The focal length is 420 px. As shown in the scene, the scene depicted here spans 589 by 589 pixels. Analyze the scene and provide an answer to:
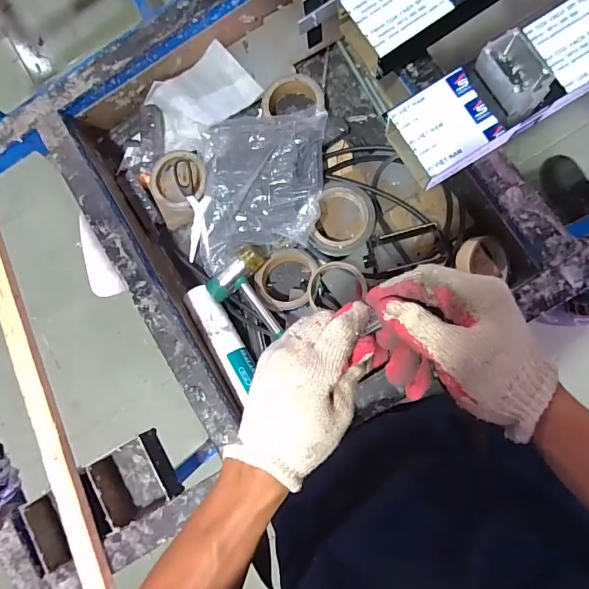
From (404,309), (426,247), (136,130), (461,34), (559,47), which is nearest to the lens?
(404,309)

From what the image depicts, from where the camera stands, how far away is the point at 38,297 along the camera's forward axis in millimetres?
1378

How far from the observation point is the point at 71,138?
636mm

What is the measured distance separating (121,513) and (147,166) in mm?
540

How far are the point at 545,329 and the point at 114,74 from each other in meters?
1.34

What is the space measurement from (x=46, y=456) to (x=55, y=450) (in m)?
0.01

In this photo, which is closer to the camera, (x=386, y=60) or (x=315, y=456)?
(x=315, y=456)

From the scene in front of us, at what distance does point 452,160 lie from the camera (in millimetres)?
505

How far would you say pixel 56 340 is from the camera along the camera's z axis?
1414mm

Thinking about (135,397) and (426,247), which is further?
(135,397)

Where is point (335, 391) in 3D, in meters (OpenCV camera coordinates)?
(0.031, 0.074, 0.321)

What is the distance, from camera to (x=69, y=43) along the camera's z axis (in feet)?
5.28

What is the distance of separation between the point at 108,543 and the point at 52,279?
1.08m

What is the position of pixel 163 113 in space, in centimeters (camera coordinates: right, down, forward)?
(-22.6, -31.2, 72.2)

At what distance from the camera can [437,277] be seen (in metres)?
0.31

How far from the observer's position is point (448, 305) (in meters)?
0.30

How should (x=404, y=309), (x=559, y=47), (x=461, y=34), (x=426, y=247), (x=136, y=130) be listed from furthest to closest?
(x=461, y=34)
(x=136, y=130)
(x=426, y=247)
(x=559, y=47)
(x=404, y=309)

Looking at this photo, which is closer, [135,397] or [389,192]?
[389,192]

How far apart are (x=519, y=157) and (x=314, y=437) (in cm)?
140.0

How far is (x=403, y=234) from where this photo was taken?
622 mm

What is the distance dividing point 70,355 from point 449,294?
4.686 feet

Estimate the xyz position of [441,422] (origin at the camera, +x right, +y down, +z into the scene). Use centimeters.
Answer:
(15.5, 13.6, 44.3)

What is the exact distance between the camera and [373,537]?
0.29 meters
